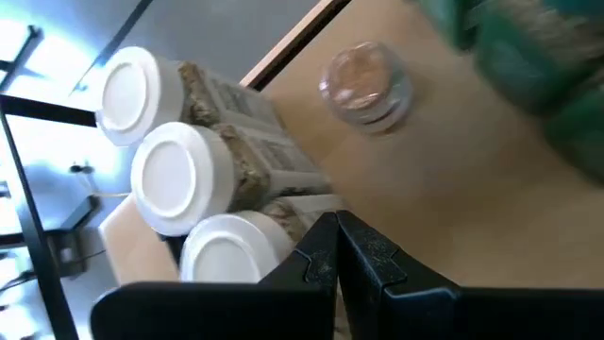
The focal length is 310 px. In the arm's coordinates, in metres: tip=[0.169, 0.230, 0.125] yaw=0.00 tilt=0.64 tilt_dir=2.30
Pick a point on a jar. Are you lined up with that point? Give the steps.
Jar: at (365, 89)
Going straight down, the gripper lands at: (383, 217)
Gap right in the image ≈ 0.007 m, after correcting for the viewing angle (in raw pixels, the point is left of the landing spot)
Gap up in the image ≈ 0.059 m
Image right, in the arm's axes = (cos(yaw), sin(yaw)) = (cos(0.00), sin(0.00)) = (1.000, 0.000)
Image up, in the arm's axes = (-sin(yaw), cos(yaw)) = (0.000, 1.000)
Move = gap right × image right + gap up × image up = 0.007 × (1.000, 0.000) + 0.059 × (0.000, 1.000) = (0.007, 0.059) m
Target = tip + move = (0.169, 0.230) + (0.007, 0.059) = (0.176, 0.289) m
Distance to move = √(0.007² + 0.059²) = 0.059 m
Lined up (within 0.02 m)? 0.059 ≥ 0.02, so no
